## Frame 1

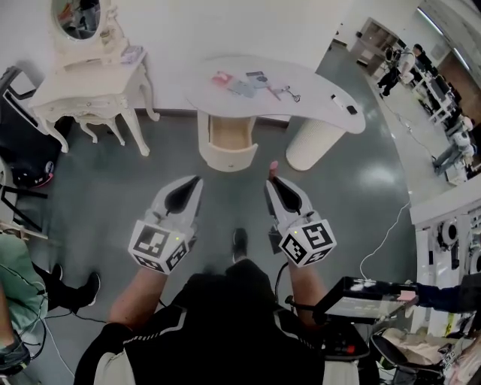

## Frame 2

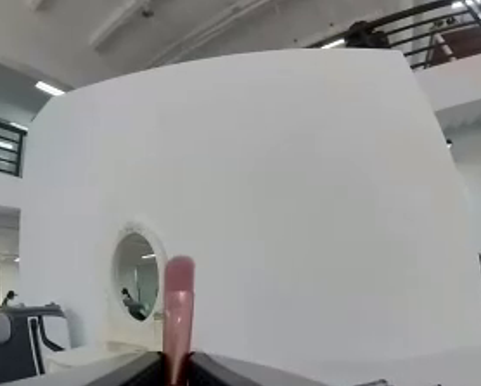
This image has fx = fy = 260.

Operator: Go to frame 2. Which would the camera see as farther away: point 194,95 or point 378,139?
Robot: Point 194,95
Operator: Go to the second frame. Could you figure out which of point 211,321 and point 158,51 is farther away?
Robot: Point 158,51
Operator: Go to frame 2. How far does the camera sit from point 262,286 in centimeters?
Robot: 116 centimeters
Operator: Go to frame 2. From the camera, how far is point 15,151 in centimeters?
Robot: 296 centimeters
